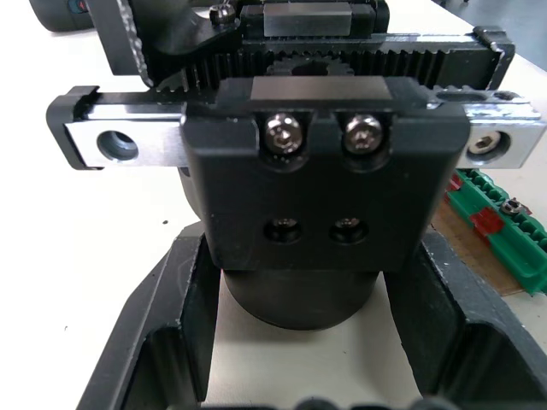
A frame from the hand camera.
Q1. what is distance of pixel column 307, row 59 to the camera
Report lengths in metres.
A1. 0.063 m.

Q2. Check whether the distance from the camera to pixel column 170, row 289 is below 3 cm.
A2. No.

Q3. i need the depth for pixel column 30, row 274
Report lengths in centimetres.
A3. 10.6 cm.

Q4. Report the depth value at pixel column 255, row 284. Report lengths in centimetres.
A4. 7.7 cm.

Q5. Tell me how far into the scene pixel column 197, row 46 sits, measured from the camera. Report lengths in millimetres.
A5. 60 mm.

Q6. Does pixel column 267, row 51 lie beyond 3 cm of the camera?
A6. Yes.

